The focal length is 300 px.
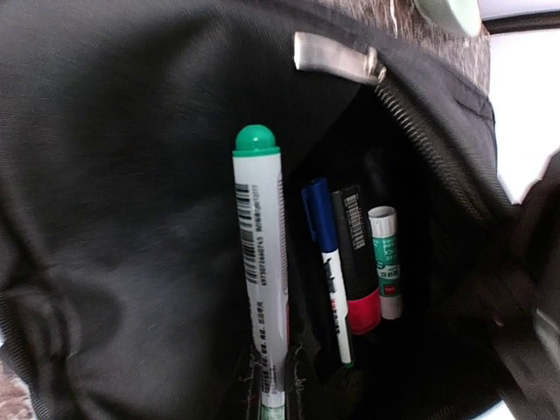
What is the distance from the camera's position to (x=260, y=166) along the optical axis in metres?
0.076

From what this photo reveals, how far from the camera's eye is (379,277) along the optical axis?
182 mm

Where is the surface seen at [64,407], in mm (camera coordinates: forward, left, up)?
(94, 96, -91)

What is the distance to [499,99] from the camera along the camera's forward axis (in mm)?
440

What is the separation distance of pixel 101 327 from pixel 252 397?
0.088 meters

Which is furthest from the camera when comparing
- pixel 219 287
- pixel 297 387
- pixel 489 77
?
pixel 489 77

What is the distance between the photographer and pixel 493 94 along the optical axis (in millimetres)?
450

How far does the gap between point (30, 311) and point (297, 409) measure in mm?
117

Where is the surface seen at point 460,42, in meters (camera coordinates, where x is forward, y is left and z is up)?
(0.362, -0.302, 0.269)

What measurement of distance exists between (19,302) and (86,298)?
0.032m

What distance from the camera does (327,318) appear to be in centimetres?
18.3

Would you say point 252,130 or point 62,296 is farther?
point 62,296

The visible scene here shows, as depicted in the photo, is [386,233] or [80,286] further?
[386,233]

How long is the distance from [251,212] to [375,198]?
0.122 meters

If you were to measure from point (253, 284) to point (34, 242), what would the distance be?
85mm

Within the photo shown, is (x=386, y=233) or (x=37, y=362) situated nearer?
(x=37, y=362)

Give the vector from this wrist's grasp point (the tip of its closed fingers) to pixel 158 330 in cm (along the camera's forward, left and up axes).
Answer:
(3.5, 5.5, -0.5)

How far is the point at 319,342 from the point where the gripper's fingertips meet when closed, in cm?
10.2

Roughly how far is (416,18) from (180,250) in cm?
38.8

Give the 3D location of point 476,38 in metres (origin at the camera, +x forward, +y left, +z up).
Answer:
(0.395, -0.371, 0.311)

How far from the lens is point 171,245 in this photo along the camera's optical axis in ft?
0.415

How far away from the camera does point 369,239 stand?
0.576 ft

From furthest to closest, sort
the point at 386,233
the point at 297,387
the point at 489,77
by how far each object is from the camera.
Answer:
the point at 489,77
the point at 386,233
the point at 297,387

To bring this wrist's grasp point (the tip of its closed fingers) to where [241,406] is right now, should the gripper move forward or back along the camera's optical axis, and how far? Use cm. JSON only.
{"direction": "back", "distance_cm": 3.2}

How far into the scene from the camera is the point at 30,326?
96mm

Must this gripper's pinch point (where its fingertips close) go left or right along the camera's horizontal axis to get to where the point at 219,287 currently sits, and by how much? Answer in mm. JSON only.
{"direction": "left", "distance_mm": 27}

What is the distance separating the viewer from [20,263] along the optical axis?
0.088 meters
